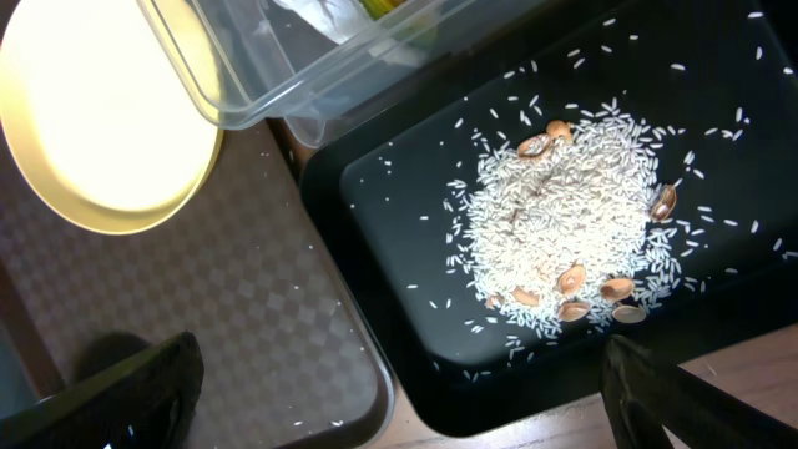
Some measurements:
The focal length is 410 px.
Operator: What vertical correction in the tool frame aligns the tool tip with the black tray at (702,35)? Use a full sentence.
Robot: To line the gripper up with the black tray in its own frame, it must move 7 centimetres up.
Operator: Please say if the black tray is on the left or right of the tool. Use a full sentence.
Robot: From the hand's current position, the black tray is to the right.
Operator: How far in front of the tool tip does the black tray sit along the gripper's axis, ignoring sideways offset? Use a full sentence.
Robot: The remaining forward travel before the fingers are even with the black tray is 16 centimetres.
